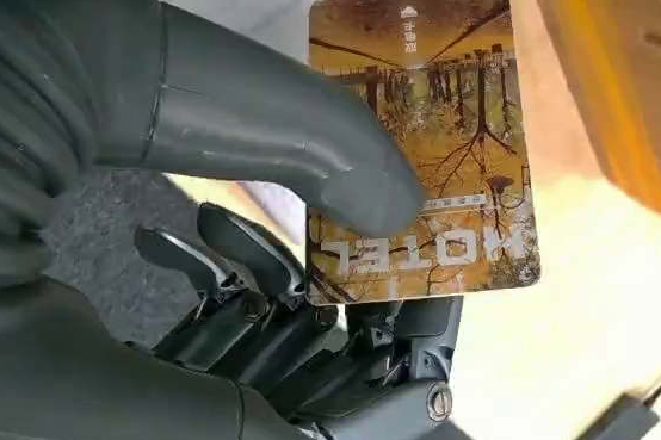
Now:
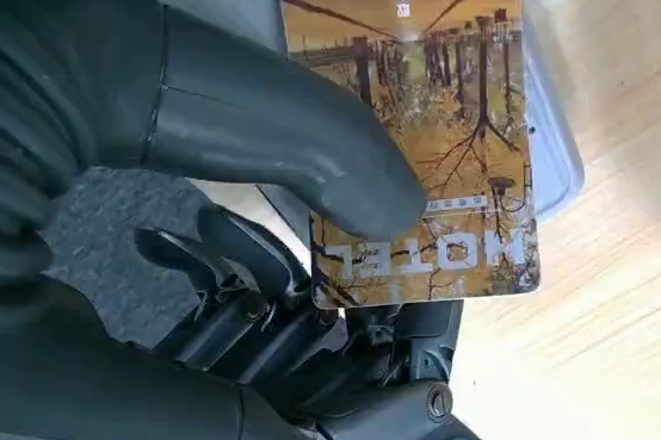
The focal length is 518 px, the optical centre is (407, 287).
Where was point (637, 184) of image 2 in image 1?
hidden
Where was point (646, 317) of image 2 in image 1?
hidden
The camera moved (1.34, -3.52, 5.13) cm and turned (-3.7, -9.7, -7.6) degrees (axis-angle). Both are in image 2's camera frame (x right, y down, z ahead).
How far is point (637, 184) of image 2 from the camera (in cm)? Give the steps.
Same point in image 1: hidden, so can't triangulate
Estimated depth ≈ 20.0 cm
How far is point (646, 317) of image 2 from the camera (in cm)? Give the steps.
Same point in image 1: hidden, so can't triangulate
Estimated depth ≈ 24.6 cm
